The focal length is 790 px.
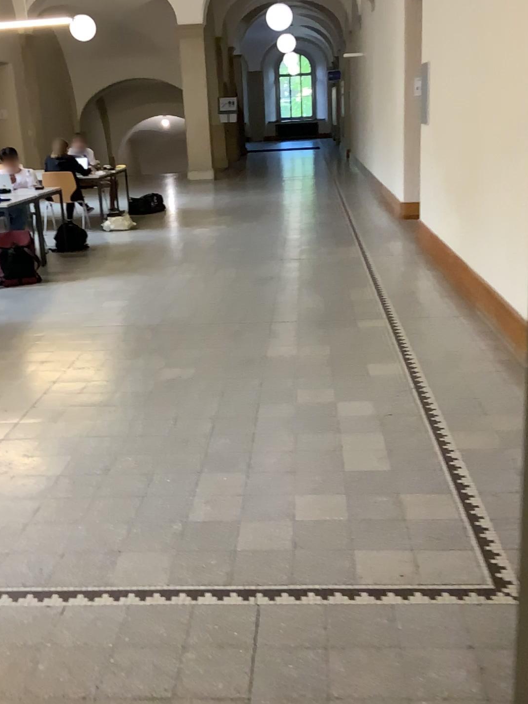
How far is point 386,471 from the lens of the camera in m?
3.29

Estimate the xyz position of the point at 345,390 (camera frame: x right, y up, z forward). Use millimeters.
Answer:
(434, -202, 4202)

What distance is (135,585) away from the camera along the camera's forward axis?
2561mm

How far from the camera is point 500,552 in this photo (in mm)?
2637

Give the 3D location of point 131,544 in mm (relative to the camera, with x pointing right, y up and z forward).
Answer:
(-467, -680, 2799)

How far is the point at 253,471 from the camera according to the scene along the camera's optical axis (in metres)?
3.33

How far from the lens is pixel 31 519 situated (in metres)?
3.00

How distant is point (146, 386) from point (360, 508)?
175 centimetres

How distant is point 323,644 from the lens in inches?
88.5

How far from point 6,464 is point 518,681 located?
8.71 feet

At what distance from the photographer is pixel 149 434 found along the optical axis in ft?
12.3

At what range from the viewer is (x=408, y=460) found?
3.38m

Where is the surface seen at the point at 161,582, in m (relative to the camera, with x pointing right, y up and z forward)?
(-0.33, -0.74, 2.58)

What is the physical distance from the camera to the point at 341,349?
15.8 feet
